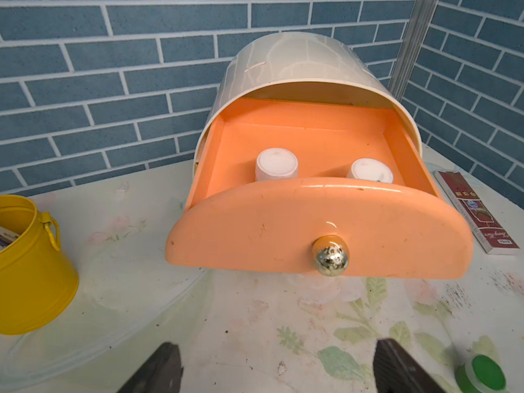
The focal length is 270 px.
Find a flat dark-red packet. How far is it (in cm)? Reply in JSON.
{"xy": [476, 214], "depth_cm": 49.9}
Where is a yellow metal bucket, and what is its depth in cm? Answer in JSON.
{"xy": [21, 287], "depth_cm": 27.9}
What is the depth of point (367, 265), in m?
0.19
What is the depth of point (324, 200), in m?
0.15
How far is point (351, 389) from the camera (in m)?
0.29
